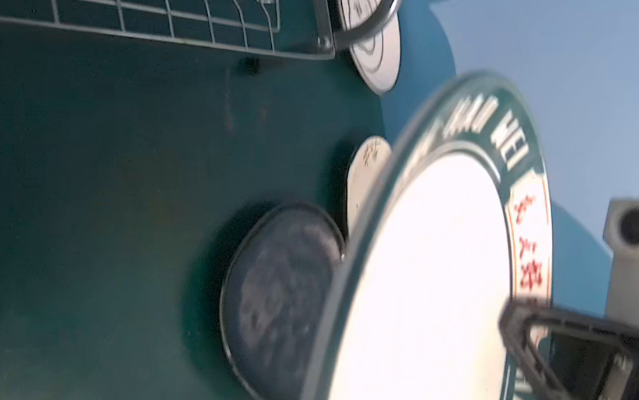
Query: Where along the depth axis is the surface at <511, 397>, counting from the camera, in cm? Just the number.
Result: 22.5
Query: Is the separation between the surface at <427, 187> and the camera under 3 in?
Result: Nope
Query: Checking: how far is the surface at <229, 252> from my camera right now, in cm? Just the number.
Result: 38.1
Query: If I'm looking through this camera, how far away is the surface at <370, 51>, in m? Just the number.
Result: 0.614
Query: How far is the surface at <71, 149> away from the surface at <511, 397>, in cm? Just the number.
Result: 26.1
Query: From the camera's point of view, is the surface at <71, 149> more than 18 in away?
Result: Nope
